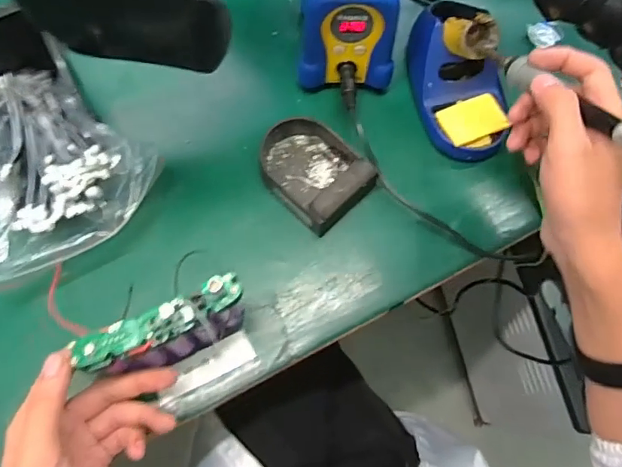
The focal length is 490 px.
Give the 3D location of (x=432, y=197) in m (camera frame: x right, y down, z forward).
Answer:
(0.127, -0.038, 0.515)

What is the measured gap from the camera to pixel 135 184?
0.410 m

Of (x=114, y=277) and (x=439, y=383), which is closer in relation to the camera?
(x=114, y=277)

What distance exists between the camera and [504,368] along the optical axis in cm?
101.8

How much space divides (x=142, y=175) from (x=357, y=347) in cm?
71.2

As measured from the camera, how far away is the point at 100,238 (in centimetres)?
40.4

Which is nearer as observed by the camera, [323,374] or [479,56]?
[479,56]

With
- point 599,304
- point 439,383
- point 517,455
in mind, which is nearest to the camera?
point 599,304

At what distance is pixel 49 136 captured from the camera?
434 mm

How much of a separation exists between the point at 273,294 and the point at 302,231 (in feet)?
0.218

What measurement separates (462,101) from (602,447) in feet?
1.070

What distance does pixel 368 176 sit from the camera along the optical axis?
0.436 m

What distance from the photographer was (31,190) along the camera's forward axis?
39.3cm

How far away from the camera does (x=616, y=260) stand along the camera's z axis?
328 mm

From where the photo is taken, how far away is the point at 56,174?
39.7 centimetres

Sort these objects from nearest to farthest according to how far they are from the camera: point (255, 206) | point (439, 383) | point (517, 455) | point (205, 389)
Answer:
point (205, 389), point (255, 206), point (517, 455), point (439, 383)

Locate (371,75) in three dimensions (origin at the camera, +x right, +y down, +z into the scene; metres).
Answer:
(0.060, -0.155, 0.480)

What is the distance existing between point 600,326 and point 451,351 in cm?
82.4

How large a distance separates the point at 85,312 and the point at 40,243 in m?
0.067

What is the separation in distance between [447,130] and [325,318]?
0.727 ft

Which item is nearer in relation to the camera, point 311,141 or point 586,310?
point 586,310

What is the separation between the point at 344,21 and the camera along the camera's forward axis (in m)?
0.431

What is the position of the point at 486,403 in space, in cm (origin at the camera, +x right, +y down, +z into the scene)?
(38.1, 37.0, 106.6)
